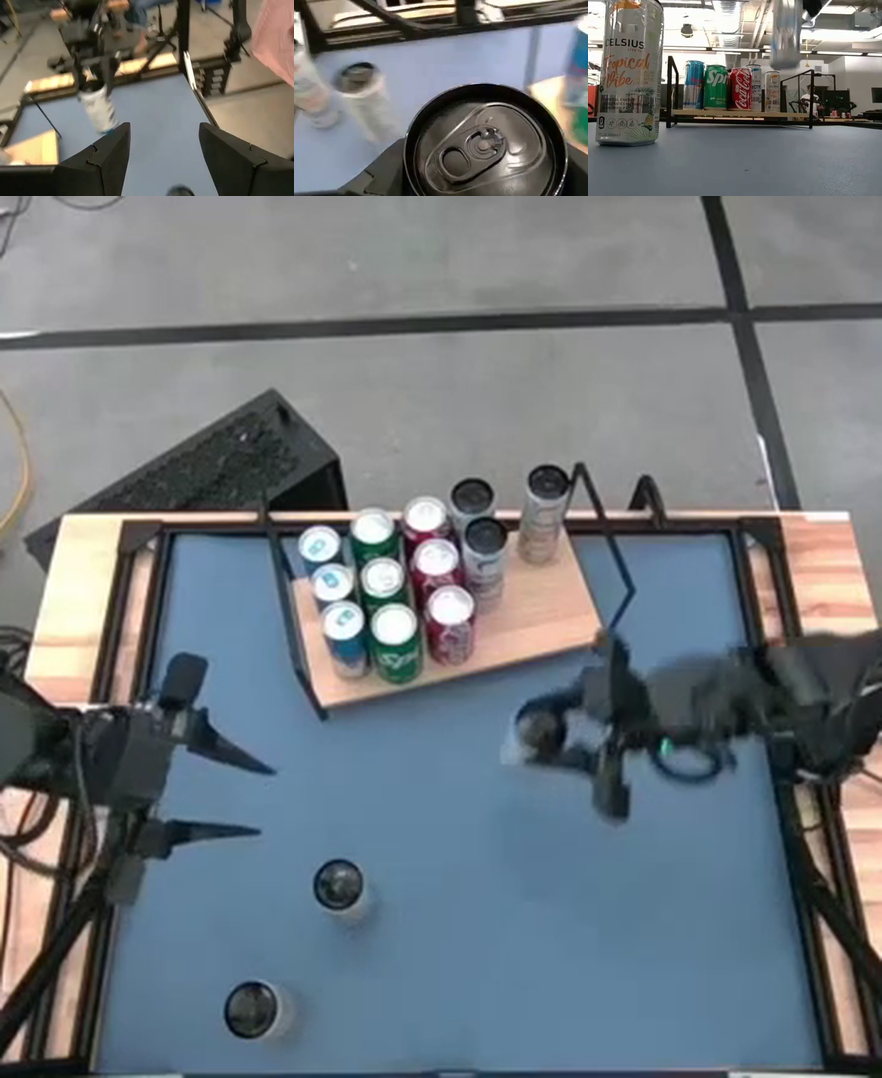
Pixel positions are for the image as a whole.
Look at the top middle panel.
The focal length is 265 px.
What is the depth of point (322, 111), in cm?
44.0
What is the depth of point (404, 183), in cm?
9.0
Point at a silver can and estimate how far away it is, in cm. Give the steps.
Pixel: (483, 159)
Endpoints: (404, 167), (567, 167)
Apparent size = 567 - 404 = 163 px
Actual size ≈ 5.4 cm
Distance from the camera = focal length * actual size / apparent size = 265 * 5.4 / 163 = 8.8 cm
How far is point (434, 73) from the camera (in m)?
0.552
